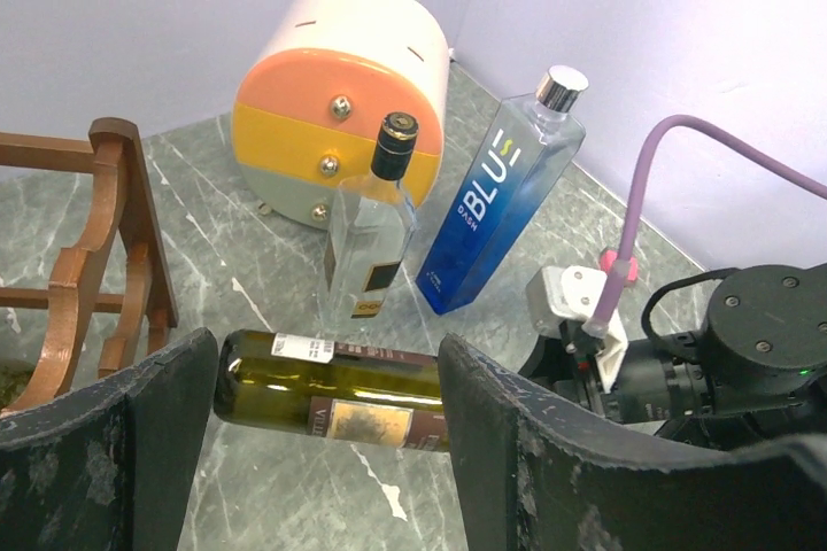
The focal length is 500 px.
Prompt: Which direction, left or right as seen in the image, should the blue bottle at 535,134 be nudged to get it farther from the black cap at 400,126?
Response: right

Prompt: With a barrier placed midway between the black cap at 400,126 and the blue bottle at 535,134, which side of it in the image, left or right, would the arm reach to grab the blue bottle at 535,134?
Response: right

